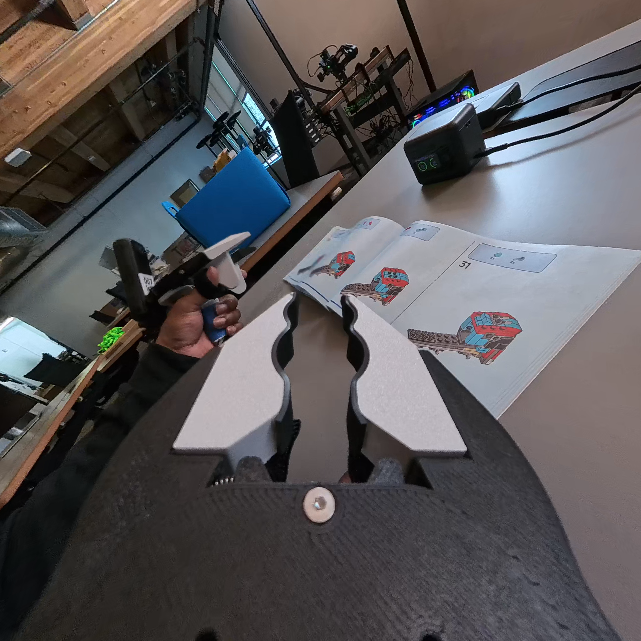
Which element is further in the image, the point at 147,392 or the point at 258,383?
the point at 147,392

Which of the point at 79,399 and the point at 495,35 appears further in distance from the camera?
the point at 495,35

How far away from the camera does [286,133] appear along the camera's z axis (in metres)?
1.352

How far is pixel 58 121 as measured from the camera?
335.9 cm

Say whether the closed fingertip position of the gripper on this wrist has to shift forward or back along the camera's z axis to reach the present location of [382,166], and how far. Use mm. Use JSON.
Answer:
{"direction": "forward", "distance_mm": 390}

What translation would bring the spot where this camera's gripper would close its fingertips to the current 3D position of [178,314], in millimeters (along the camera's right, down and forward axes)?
(-181, 8, 192)

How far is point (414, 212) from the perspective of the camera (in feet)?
1.095

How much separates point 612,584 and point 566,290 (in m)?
0.133

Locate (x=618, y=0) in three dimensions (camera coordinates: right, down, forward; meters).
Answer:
(1.678, -1.805, 1.517)

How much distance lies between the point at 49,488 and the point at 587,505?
0.424 m

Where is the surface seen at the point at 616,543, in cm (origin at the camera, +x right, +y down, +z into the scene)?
(10.0, 7.5, 9.1)

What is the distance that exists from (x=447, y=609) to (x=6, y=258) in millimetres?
7503

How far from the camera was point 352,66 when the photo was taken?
280.6 centimetres

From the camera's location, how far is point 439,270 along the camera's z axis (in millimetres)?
225

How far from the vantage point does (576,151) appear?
229 mm

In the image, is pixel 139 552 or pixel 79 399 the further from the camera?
pixel 79 399

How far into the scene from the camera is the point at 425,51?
94.12 inches

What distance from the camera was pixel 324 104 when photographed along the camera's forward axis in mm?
2247

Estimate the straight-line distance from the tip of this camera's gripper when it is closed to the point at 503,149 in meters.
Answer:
0.291

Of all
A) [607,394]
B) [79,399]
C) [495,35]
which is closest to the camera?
[607,394]

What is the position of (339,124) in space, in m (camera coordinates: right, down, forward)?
(0.172, -1.759, 2.416)

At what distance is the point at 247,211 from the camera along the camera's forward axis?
1.083 m

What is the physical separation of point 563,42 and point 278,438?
118.57 inches

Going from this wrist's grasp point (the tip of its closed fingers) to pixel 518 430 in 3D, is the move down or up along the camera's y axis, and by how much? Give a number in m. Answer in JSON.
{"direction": "down", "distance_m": 0.067}

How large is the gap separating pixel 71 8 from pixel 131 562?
504.2cm

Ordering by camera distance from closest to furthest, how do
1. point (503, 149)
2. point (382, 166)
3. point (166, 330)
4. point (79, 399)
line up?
point (503, 149) → point (166, 330) → point (382, 166) → point (79, 399)

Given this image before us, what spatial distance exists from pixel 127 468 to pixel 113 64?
16.995 feet
